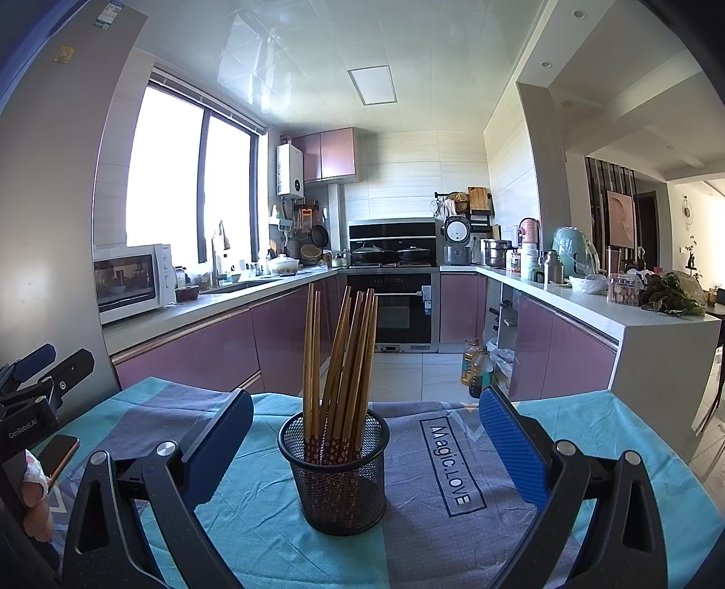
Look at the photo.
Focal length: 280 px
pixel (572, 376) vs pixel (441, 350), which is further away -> Pixel (441, 350)
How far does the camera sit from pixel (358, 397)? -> 24 centimeters
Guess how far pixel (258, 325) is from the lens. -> 126 centimeters
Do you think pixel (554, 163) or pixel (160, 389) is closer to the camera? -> Pixel (160, 389)
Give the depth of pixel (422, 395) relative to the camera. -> 179 centimeters
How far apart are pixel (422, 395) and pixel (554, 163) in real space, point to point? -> 183 centimeters
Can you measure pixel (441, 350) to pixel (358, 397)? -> 234 centimeters
